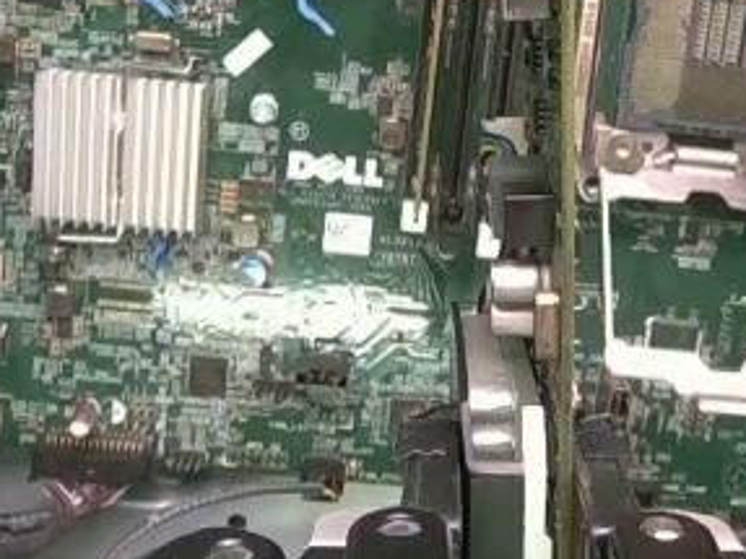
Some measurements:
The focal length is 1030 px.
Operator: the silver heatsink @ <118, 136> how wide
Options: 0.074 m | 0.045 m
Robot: 0.045 m
